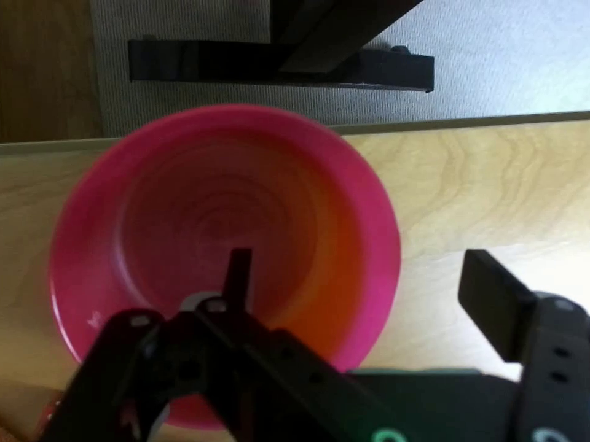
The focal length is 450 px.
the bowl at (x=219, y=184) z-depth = 182mm.
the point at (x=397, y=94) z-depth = 1045mm.
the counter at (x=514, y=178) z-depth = 254mm.
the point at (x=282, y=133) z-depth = 154mm.
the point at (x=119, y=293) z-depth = 176mm.
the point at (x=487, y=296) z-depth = 147mm.
